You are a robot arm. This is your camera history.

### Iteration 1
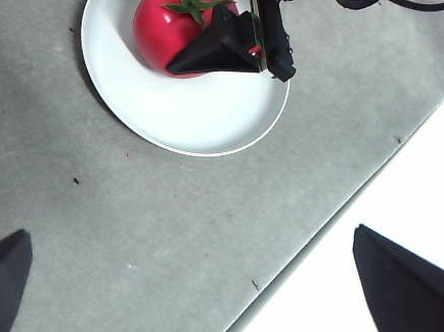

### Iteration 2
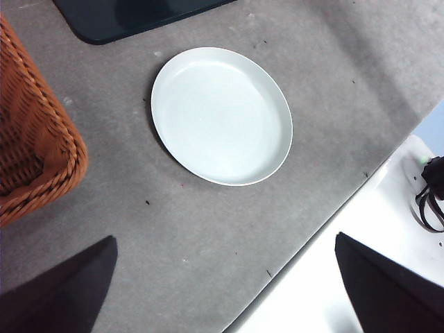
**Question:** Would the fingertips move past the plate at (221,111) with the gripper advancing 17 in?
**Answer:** yep

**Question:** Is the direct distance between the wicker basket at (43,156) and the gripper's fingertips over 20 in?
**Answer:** nope

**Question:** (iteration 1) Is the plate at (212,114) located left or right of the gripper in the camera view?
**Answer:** right

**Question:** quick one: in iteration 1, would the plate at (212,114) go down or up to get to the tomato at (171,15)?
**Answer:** up

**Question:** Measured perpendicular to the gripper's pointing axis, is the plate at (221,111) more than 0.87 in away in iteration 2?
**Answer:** nope

